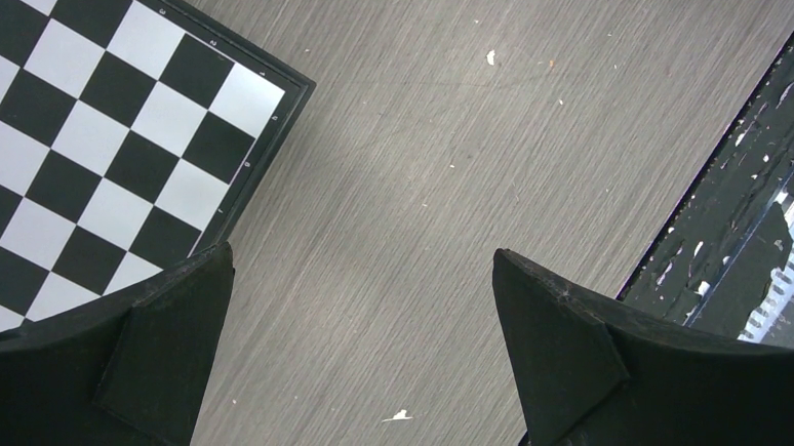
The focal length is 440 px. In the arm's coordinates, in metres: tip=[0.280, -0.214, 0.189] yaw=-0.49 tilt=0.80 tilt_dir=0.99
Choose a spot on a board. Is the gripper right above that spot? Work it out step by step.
Board: pixel (117, 112)
Where the gripper would land: (343, 210)
Error right in the picture ≈ -0.144 m
Error up in the picture ≈ 0.066 m
Picture right, in the arm's axes = (cos(yaw), sin(yaw)) = (cos(-0.49), sin(-0.49)) = (0.882, -0.471)
Picture up, in the arm's axes = (-sin(yaw), cos(yaw)) = (0.471, 0.882)
Move = error right * picture right + error up * picture up = -0.144 * (0.882, -0.471) + 0.066 * (0.471, 0.882) = (-0.096, 0.126) m
Target = tip + move = (0.280, -0.214) + (-0.096, 0.126) = (0.184, -0.088) m
Length of the move = sqrt((-0.096)^2 + 0.126^2) = 0.158 m
Lined up (within 0.02 m)? 0.158 >= 0.02, so no
